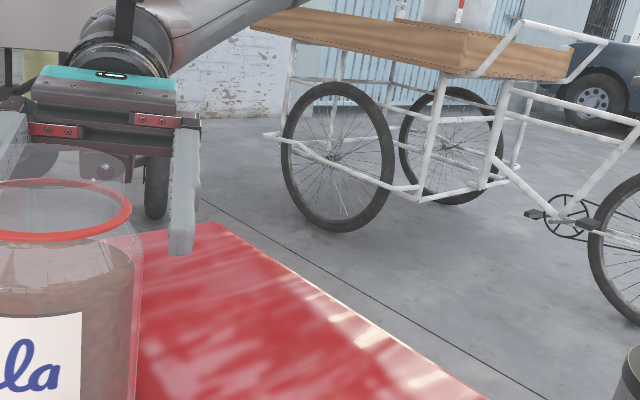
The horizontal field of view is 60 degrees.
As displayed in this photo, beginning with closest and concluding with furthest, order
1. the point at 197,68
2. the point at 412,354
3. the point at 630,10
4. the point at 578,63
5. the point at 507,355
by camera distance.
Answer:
1. the point at 412,354
2. the point at 507,355
3. the point at 197,68
4. the point at 578,63
5. the point at 630,10

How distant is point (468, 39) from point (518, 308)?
3.277ft

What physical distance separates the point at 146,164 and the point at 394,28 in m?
1.09

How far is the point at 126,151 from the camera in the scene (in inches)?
13.69

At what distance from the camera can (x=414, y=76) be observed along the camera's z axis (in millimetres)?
6149

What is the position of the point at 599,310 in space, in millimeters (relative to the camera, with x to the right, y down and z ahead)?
(1092, 432, 2163)

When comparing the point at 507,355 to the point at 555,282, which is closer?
the point at 507,355

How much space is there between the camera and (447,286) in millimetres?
2151

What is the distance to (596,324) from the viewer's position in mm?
2045

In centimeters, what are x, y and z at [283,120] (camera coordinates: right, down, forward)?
(-17.8, -38.8, 270.5)

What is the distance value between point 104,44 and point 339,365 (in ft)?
0.83

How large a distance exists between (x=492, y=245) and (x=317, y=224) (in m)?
0.86

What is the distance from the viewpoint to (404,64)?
19.513 feet

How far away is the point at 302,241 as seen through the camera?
2.34m

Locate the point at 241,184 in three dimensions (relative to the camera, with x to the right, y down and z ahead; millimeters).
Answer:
(-417, -82, 2938)

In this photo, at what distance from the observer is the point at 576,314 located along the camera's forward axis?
2.10 m

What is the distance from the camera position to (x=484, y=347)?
176.7cm

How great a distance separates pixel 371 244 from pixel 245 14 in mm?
1996

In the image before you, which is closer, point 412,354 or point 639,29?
point 412,354

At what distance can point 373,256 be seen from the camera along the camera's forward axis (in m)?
2.31

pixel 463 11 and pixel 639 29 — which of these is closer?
pixel 463 11

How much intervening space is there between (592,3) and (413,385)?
989.4cm

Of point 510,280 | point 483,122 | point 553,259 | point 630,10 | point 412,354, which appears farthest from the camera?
point 630,10
